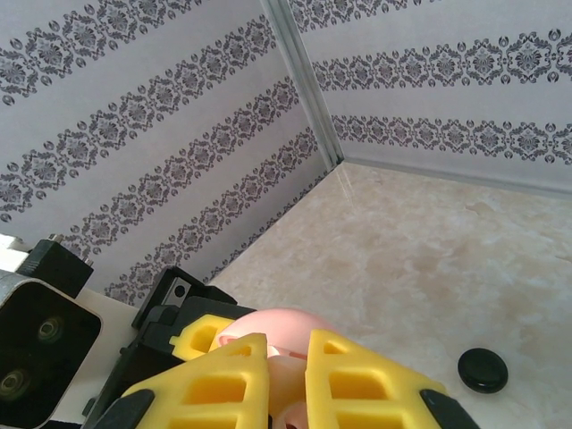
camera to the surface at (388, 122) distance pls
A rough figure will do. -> approximately 29 inches
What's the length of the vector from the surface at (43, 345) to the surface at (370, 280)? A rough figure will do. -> approximately 20 inches
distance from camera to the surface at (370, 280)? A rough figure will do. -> approximately 22 inches
